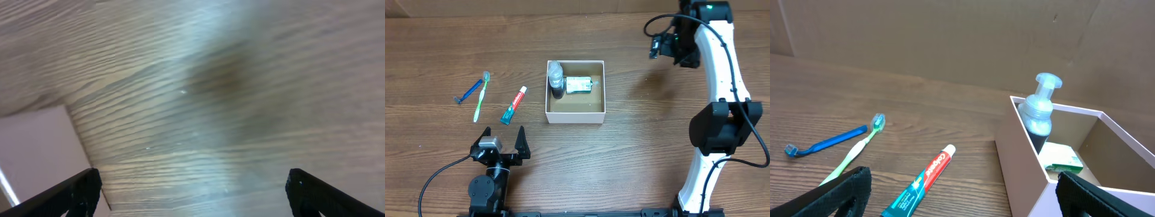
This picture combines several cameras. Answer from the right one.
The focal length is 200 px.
My camera shows the toothpaste seen at (920,180); should I move up or down in this frame to point straight at it? Use a full sentence.
To face the toothpaste seen at (920,180) head-on, the arm should shift in its camera frame down.

How far does the toothpaste seen at (920,180) lie from the point of view of this shot (m)? Use a full sentence.
The toothpaste seen at (920,180) lies at roughly 0.269 meters from the camera.

Lateral offset direction of the toothpaste seen at (920,180) relative to the TCP: left or right? Use a full sentence.
Horizontally, the toothpaste seen at (920,180) is offset from the gripper to the left.

